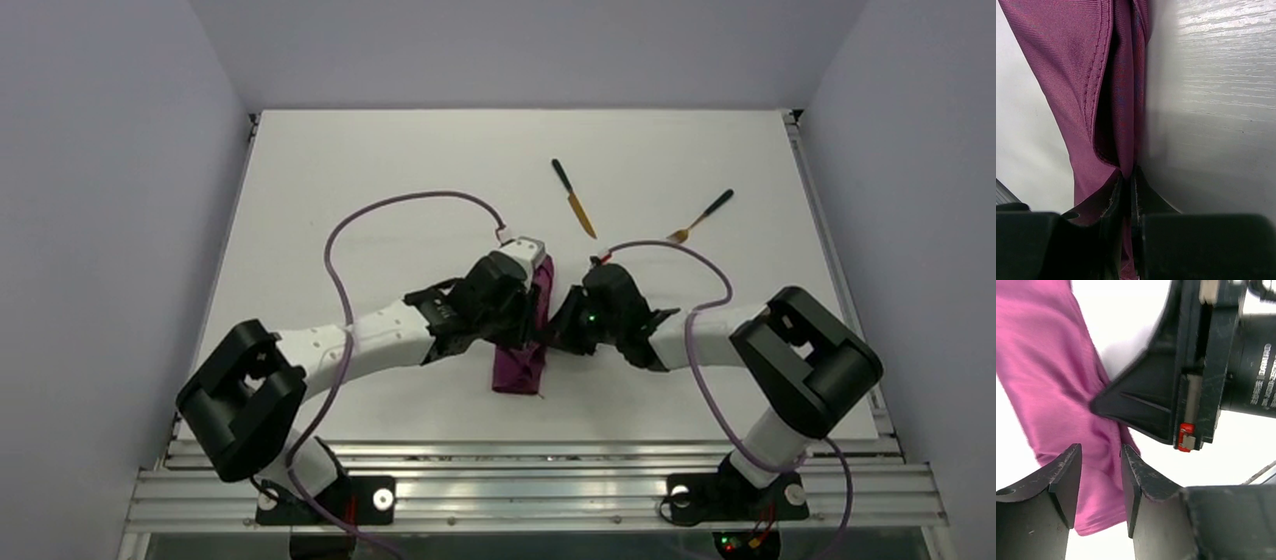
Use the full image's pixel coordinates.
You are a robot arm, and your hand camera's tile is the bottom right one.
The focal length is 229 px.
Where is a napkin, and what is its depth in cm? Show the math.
Location: (1047, 391)
Opposite edges: (1014, 411), (1103, 368)
Size in pixels = √((1103 − 1014)² + (411 − 368)²) = 99 px
True size ≈ 8.5 cm
Distance = focal length × true size ÷ size in pixels = 229 × 8.5 ÷ 99 = 19.7 cm
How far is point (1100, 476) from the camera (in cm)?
22.1
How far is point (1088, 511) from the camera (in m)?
0.222
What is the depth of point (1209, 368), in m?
0.113
